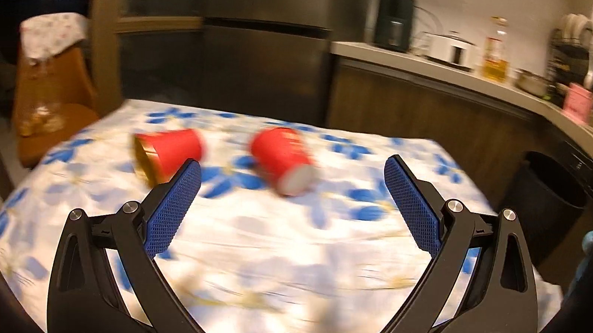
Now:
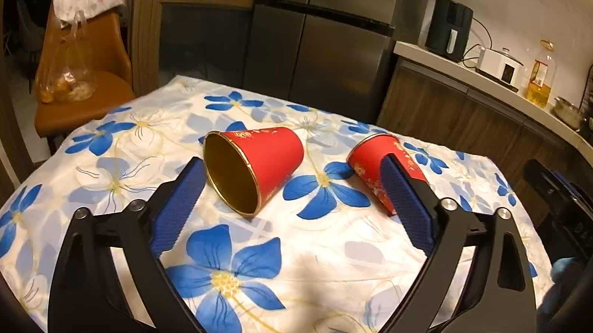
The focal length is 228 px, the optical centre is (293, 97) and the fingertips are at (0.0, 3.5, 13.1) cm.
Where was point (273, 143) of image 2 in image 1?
[177, 140]
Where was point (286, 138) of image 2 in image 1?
[189, 136]
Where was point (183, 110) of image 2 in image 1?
[128, 126]
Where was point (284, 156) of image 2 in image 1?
[182, 148]
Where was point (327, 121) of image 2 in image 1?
[248, 124]
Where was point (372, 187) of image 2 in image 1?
[266, 173]
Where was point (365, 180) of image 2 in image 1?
[262, 167]
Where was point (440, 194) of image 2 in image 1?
[351, 177]
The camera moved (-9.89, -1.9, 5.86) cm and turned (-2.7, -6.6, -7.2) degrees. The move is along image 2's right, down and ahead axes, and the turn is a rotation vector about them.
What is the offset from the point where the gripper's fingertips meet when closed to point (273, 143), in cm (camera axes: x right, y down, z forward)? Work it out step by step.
In image 1: (177, 140)
Lens distortion: too large to triangulate
Estimated depth ≈ 19.9 cm
Right of the camera = (x - centre x) * depth / focal length = (273 - 293) * 19.9 / 228 = -1.7 cm
Down from the camera = (y - centre y) * depth / focal length = (143 - 97) * 19.9 / 228 = 4.0 cm
From the fingertips = (right, down, depth) - fingertips = (-1.7, 4.0, 19.9) - (0.0, 3.5, 13.1) = (-1.7, 0.5, 6.8) cm
Would the fingertips close on that exact spot? no
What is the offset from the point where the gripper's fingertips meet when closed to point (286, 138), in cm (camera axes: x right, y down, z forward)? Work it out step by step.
In image 1: (189, 136)
Lens distortion: too large to triangulate
Estimated depth ≈ 21.9 cm
Right of the camera = (x - centre x) * depth / focal length = (286 - 293) * 21.9 / 228 = -0.7 cm
Down from the camera = (y - centre y) * depth / focal length = (138 - 97) * 21.9 / 228 = 3.9 cm
From the fingertips = (right, down, depth) - fingertips = (-0.7, 3.9, 21.9) - (0.0, 3.5, 13.1) = (-0.7, 0.4, 8.8) cm
Would the fingertips close on that exact spot? no
